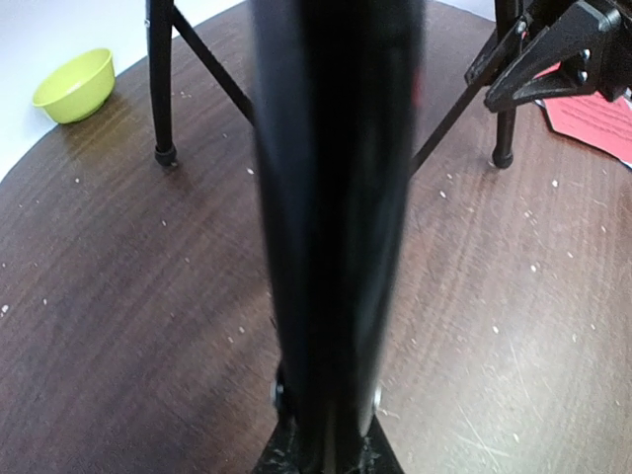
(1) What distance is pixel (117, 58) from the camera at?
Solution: 35.0 cm or so.
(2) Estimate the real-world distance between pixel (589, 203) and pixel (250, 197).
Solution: It's about 30.7 cm.
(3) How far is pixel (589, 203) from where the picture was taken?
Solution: I'd estimate 24.6 cm.
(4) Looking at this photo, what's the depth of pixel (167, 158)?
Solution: I'd estimate 25.1 cm.
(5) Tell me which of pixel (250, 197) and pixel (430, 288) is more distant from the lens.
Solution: pixel (250, 197)
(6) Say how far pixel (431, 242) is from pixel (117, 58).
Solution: It's about 46.3 cm.
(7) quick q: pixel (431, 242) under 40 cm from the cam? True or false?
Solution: True
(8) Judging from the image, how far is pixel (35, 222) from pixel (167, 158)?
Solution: Around 15.4 cm.
